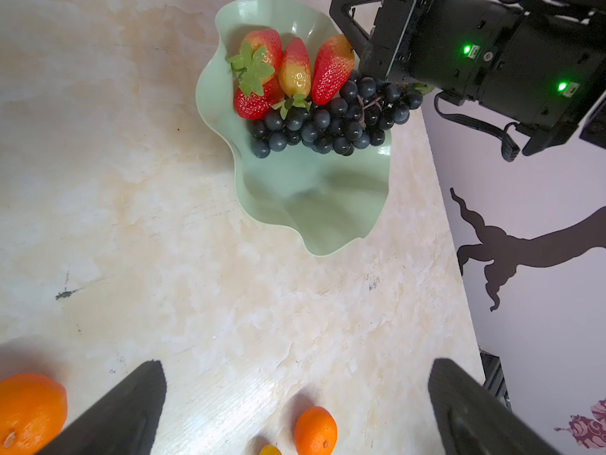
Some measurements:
From the look of it, the point at <126, 236> is 207mm from the camera.
The estimated depth of the point at <559, 25> from the camera is 167mm.
Along the camera's viewing axis, the point at <339, 171> is 337mm out.
Seen from the camera, of the point at <459, 309> and the point at <314, 403> the further one is the point at <459, 309>.
